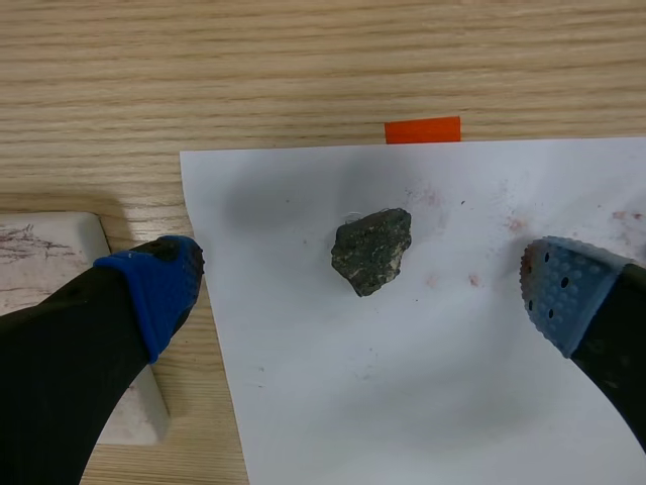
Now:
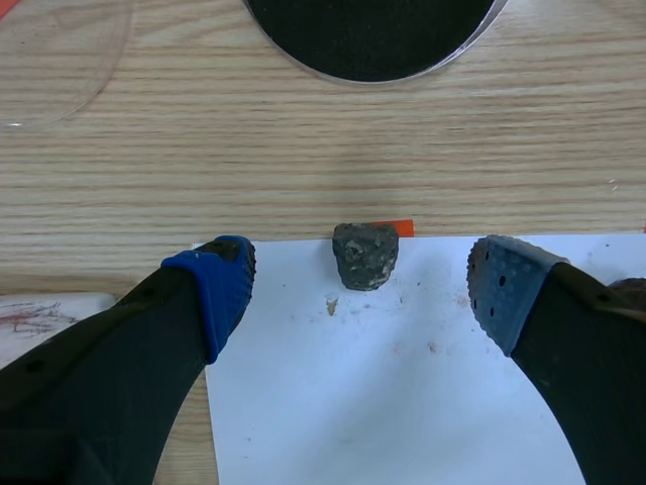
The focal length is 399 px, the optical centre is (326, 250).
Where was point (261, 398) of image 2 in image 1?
[273, 331]
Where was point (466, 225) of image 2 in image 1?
[533, 124]
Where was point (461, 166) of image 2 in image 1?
[536, 35]
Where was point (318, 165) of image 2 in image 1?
[333, 40]
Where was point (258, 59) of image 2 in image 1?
out of view
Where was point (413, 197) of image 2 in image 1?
[462, 84]
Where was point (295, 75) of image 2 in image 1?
out of view
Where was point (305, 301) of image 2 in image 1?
[319, 223]
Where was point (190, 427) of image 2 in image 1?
[197, 357]
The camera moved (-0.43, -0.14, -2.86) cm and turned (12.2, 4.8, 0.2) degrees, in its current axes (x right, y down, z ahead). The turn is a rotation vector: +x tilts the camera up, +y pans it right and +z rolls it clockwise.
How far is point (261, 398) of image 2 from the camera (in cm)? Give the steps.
Match in image 1: (273, 331)
Lens distortion: small
Corrected for the turn = (273, 331) rotated by (-12.2, -4.8, -0.2) degrees = (234, 427)
Shift in y = 427 − 398 = 29 px
Pixels from centre = 427 − 250 = 177 px
Depth = (focal length × move down − pixels from centre × move ahead) / shift = (399 × (-0.14) − 177 × (-2.86)) / 29 = (-55.86 − (-506.22)) / 29 = 450.36 / 29 = 15.5 cm
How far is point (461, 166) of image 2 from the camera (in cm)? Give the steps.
Match in image 1: (536, 35)
Lens distortion: small
Corrected for the turn = (536, 35) rotated by (-12.2, -4.8, -0.2) degrees = (479, 140)
Shift in y = 140 − 166 = -26 px
Pixels from centre = 140 − 250 = -110 px
Depth = (focal length × move down − pixels from centre × move ahead) / shift = (399 × (-0.14) − (-110) × (-2.86)) / (-26) = (-55.86 − 314.6) / (-26) = -370.46 / (-26) = 14.2 cm
